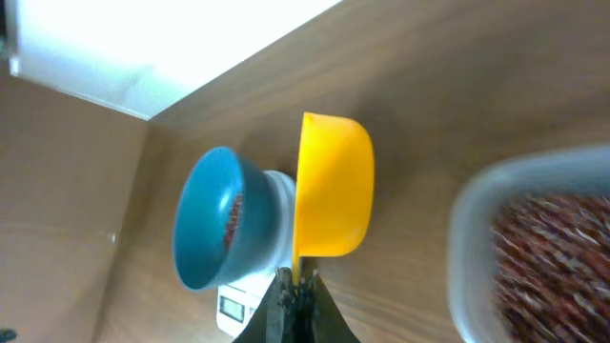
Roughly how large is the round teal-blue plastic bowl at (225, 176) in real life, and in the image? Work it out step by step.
Actual size: about 15.4 cm
Edge pixels: (225, 148), (225, 283)
Size in the image = 283 - 148 = 135 px
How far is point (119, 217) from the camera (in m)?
1.013
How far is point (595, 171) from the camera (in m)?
0.150
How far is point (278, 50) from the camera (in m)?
0.546
